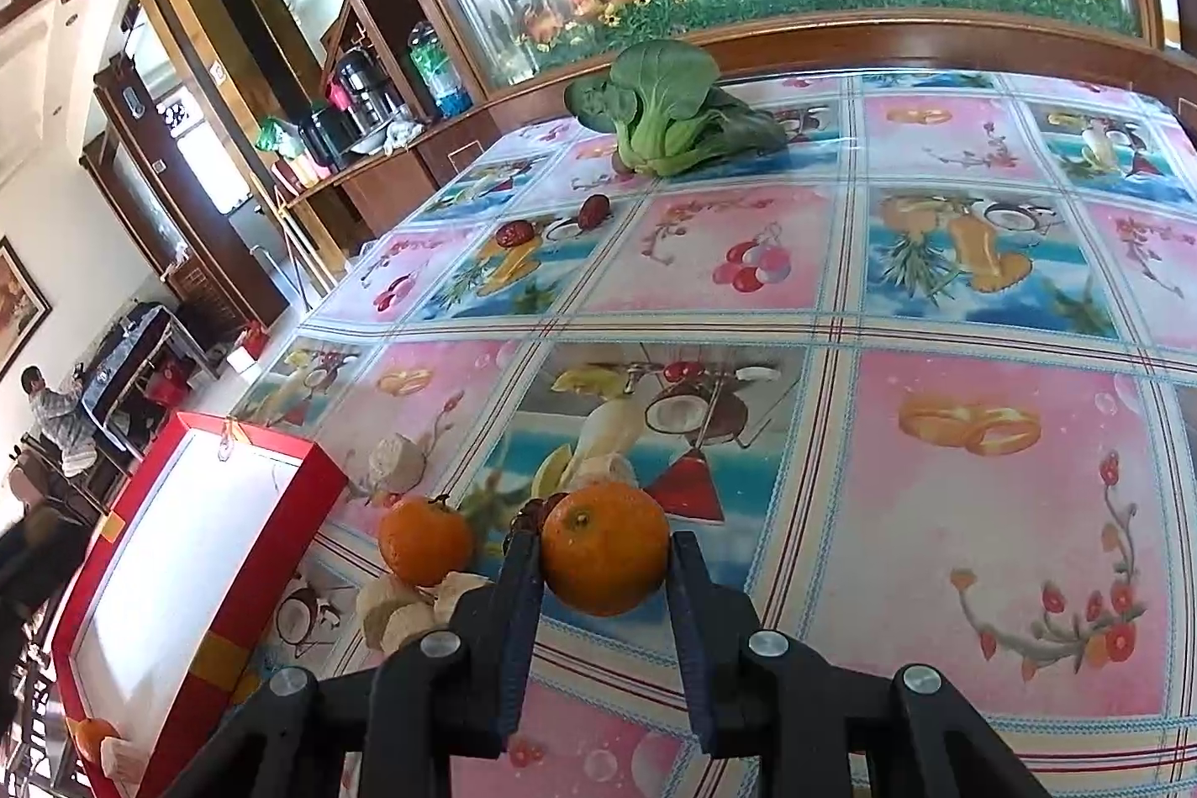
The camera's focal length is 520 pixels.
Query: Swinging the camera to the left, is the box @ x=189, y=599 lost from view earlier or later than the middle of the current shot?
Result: later
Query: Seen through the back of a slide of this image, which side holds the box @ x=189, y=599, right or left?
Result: right
